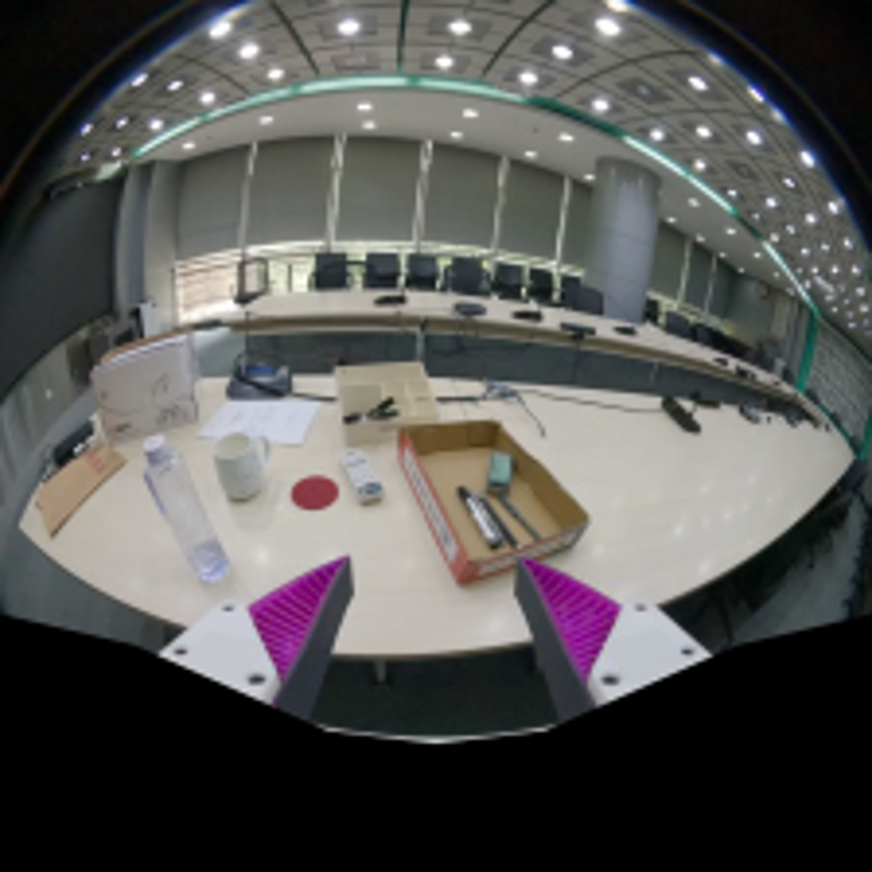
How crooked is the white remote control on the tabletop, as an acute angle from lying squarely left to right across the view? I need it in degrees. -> 64°.
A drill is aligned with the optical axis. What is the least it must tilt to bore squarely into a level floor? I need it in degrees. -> 58°.
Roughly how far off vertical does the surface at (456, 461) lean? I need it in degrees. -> 88°.
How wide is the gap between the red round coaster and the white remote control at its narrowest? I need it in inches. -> 1.1 inches.
